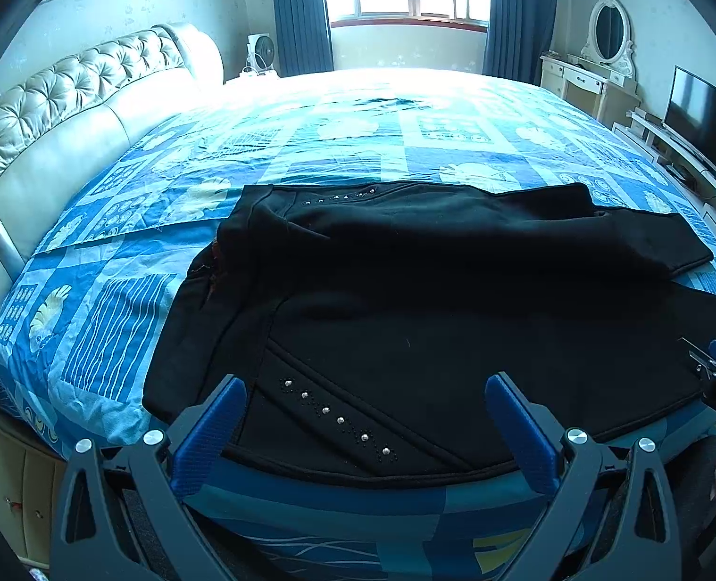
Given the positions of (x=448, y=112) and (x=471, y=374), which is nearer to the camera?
(x=471, y=374)

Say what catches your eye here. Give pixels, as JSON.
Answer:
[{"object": "padded headboard", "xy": [59, 131]}]

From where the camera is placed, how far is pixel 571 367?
17.6cm

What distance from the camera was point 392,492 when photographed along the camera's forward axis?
5.55 inches

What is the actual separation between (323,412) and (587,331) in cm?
22.8

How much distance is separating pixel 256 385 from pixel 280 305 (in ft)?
0.220

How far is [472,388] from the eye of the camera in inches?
6.76

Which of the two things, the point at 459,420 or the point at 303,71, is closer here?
the point at 459,420

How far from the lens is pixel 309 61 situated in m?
2.200

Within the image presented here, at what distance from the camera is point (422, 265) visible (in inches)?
9.33

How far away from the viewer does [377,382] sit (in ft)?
0.584

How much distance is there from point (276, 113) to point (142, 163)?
410 mm

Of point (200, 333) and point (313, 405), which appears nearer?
point (313, 405)

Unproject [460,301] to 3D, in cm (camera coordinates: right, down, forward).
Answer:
(8.1, 0.9, 21.9)

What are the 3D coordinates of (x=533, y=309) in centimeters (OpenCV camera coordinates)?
(14.7, 1.6, 21.2)

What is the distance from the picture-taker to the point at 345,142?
1.539 ft

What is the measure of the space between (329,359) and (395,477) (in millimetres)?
89

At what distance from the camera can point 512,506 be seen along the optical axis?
0.405 feet
